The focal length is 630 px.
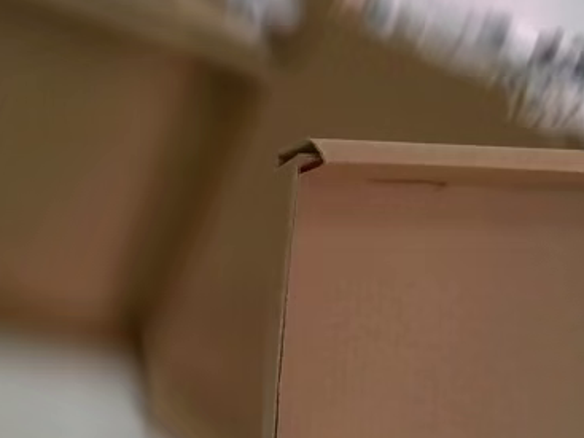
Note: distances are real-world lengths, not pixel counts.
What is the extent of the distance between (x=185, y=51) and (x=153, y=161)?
3.03 inches

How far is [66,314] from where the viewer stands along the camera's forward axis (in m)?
0.458

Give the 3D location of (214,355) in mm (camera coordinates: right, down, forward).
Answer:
(-57, 99, 445)

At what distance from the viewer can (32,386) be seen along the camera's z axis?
410 millimetres

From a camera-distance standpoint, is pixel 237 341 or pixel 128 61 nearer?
pixel 128 61

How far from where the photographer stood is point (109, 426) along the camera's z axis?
1.360 feet

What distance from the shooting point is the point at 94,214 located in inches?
16.61

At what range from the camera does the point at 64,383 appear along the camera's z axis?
426mm

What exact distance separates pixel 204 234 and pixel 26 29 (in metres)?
0.180

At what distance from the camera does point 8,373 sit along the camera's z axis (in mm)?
409

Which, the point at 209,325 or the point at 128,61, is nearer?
the point at 128,61

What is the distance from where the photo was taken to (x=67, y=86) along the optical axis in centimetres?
36.4

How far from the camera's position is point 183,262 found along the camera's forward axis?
0.458m

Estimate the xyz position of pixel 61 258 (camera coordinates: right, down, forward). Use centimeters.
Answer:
(-16.5, 2.8, 43.1)

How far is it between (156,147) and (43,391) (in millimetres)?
186

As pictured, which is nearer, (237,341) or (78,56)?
(78,56)

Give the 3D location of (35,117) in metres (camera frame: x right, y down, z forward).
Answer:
(-0.155, -0.062, 0.366)

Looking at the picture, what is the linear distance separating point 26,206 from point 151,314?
0.137 metres

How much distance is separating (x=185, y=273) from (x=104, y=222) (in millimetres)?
72

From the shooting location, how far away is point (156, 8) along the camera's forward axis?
364mm

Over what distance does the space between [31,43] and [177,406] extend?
26.9 cm
